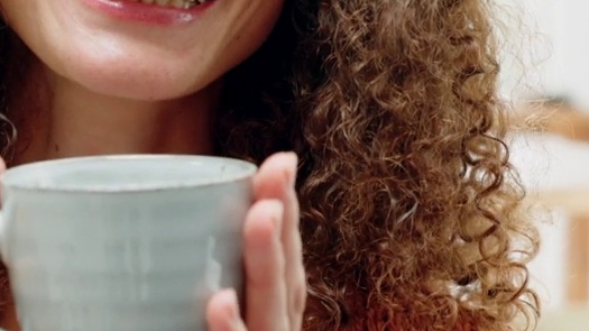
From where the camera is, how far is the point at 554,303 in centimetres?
393

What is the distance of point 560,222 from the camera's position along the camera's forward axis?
3.50 m

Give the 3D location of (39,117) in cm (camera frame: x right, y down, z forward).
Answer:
(-23, -4, 114)

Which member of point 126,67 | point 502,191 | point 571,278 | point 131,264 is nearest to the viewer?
point 131,264

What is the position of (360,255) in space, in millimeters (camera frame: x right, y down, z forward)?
(54, 73, 1068)

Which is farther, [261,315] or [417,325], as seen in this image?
[417,325]

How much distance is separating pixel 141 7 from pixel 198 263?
1.29ft

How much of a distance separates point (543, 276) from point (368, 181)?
305 centimetres

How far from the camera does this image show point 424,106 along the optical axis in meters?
1.08

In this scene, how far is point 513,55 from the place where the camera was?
4.16 feet

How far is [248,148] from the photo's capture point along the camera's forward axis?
1.14 metres

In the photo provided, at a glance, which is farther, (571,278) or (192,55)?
(571,278)

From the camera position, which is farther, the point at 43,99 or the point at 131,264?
the point at 43,99

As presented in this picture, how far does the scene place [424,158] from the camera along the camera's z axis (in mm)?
1075

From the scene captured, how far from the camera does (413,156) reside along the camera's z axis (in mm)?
1074

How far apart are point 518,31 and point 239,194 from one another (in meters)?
0.72

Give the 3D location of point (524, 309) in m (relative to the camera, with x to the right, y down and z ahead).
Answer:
(0.19, 0.12, 1.08)

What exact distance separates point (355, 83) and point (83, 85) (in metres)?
0.23

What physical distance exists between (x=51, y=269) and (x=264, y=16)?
19.2 inches

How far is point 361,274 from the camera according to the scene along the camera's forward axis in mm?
1083

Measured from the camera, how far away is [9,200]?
2.01ft

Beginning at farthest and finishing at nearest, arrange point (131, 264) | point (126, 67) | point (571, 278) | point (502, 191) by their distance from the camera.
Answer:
point (571, 278) > point (502, 191) > point (126, 67) > point (131, 264)

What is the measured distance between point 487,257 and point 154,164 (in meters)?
0.48
